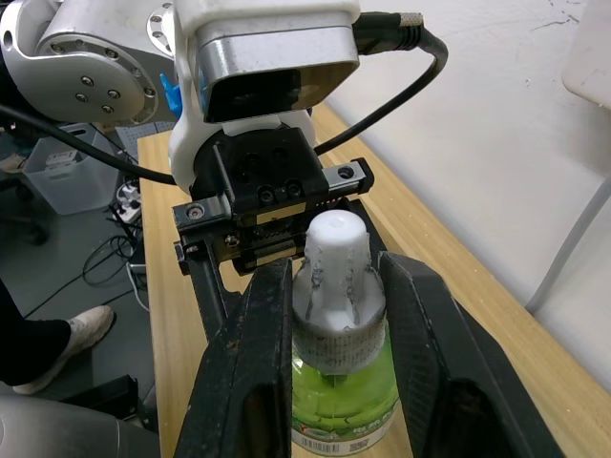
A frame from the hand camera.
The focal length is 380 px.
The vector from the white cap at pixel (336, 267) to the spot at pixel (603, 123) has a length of 22.7 centimeters.
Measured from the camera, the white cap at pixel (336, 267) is 8.8 centimeters away.
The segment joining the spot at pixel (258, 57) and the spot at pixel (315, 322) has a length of 6.3 centimeters.
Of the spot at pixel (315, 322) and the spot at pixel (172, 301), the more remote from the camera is the spot at pixel (172, 301).
